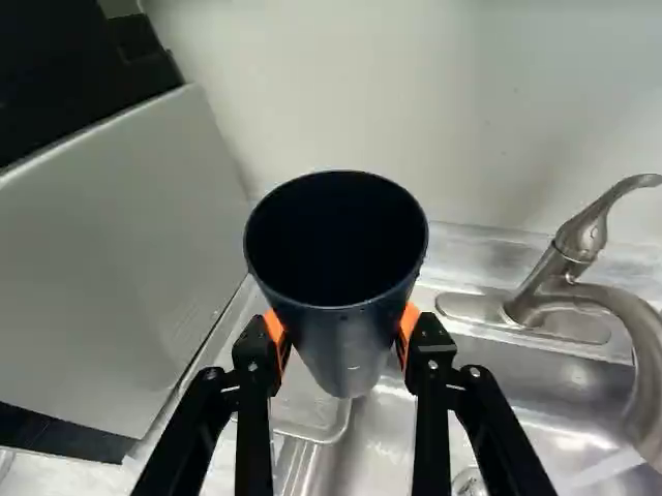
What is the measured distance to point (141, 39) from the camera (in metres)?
0.246

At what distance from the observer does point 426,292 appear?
455 mm

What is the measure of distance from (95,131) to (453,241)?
477 mm

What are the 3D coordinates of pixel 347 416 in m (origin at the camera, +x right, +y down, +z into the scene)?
(0.008, 0.195, 0.305)

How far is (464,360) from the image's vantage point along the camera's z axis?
0.445 m

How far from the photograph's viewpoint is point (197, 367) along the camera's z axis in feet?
1.186

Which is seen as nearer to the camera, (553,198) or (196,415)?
(196,415)

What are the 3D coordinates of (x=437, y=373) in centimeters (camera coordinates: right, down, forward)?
(4.6, 5.5, 11.9)

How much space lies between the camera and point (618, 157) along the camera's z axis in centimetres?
30.8

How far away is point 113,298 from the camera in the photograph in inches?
9.59

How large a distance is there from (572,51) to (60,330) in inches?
22.17

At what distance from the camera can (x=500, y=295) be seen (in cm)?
43.9

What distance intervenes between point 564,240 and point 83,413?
1.790 ft

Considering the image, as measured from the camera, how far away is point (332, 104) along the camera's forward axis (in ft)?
1.153

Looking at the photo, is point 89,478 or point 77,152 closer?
point 77,152

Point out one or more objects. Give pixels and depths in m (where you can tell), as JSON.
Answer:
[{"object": "cup", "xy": [347, 357]}, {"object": "faucet", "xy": [550, 284], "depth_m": 0.313}, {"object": "tray", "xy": [329, 428], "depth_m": 0.308}]

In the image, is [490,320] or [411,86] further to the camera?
[490,320]

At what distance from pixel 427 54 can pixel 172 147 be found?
0.315 meters
